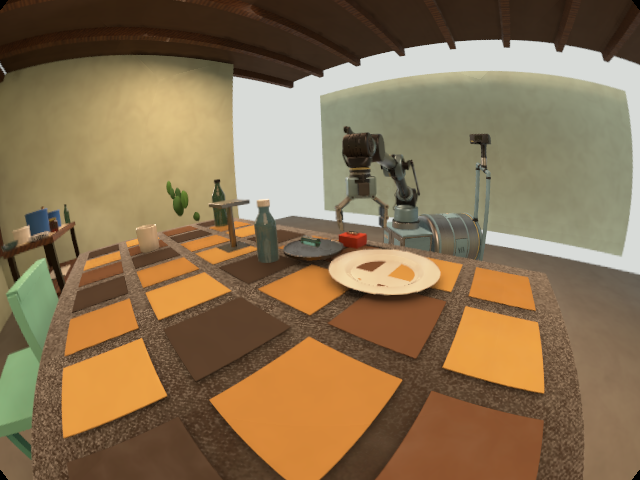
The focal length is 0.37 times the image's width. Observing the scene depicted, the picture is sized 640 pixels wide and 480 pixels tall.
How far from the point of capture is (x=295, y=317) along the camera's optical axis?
1.264ft

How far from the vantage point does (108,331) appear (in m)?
0.29

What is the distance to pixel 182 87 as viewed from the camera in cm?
263.7

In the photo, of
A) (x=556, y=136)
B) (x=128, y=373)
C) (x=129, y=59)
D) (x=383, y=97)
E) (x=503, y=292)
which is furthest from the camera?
(x=383, y=97)

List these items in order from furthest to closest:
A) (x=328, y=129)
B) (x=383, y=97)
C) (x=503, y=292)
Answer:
(x=328, y=129) > (x=383, y=97) > (x=503, y=292)

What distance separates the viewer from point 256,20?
200.3 centimetres

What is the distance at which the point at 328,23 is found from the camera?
87.17 inches

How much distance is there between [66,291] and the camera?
405 millimetres

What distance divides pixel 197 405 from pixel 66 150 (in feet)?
11.80

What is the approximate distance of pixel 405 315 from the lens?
0.36m

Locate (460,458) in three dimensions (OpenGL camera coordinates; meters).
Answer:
(0.126, -0.196, -0.120)

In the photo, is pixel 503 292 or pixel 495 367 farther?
pixel 503 292

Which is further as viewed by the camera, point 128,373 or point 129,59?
point 129,59

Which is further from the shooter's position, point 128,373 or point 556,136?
point 556,136

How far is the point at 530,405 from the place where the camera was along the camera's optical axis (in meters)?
0.14

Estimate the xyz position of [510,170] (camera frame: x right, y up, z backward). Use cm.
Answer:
(341.3, 124.5, -316.2)

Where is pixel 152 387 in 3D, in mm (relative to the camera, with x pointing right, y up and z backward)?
(-210, -185, -204)

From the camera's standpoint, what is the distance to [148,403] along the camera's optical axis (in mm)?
179

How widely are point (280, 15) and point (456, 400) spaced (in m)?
3.50

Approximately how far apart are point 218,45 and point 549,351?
154.44 inches

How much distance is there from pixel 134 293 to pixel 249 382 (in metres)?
0.42

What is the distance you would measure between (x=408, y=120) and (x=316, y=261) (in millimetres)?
4728

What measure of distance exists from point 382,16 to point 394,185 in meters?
3.39
